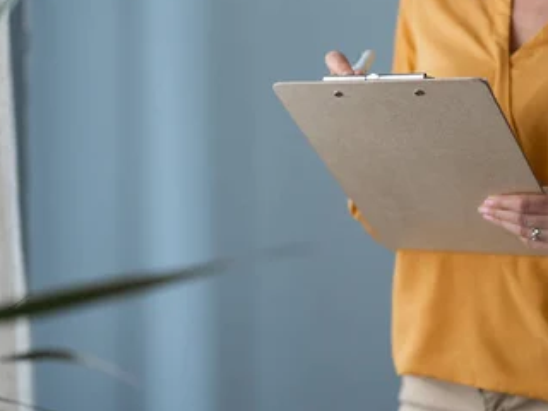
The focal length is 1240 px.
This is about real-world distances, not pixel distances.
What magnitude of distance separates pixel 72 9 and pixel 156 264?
20.4 inches

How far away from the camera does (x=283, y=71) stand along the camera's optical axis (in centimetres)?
223

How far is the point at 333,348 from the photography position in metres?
2.24

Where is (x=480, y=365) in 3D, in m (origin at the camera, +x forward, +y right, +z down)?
(1.67, 0.27, 0.21)

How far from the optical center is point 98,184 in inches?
94.5

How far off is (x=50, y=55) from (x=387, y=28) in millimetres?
681

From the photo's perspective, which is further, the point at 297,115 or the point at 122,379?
the point at 122,379

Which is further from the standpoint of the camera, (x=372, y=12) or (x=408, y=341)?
(x=372, y=12)

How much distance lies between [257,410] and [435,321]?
65cm

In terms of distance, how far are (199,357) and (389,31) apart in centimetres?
70

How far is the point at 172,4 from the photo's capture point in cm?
230

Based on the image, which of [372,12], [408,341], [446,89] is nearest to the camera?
[446,89]

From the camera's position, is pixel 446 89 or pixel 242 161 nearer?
pixel 446 89

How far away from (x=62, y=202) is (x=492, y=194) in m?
1.11

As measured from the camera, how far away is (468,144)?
4.89ft

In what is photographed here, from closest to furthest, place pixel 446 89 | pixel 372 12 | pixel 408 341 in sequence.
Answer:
pixel 446 89 → pixel 408 341 → pixel 372 12

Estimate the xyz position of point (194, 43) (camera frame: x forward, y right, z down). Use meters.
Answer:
(2.29, -0.15, -0.30)

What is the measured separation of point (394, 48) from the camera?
2045mm

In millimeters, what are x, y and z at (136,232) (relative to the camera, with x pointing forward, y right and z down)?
(2381, -265, 51)

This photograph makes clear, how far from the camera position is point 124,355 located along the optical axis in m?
2.42

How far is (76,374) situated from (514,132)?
1.19 metres

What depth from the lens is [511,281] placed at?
169 centimetres

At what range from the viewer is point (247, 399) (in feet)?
7.59
